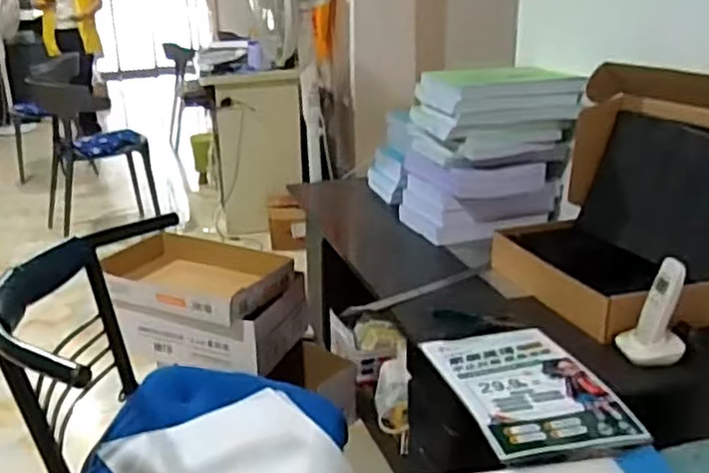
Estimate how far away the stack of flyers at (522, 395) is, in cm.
106.4
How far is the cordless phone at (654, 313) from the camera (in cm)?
107.4
